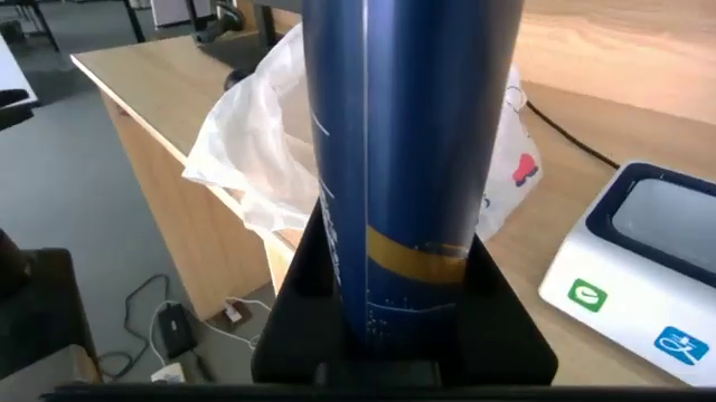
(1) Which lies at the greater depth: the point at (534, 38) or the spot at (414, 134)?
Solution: The point at (534, 38).
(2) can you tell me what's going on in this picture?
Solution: a dark blue cylinder with a gold band is held up close to the camera, with a wooden desk, a white plastic bag and a white device behind it, and some cables on the gray floor.
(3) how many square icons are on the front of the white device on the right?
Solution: two, one green and one blue
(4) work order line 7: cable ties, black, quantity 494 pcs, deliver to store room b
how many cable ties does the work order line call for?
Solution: it calls for 494 pcs of cable ties.
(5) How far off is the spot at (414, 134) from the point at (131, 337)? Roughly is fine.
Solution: Roughly 152 cm.
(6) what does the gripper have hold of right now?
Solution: a dark blue cylinder with a gold band
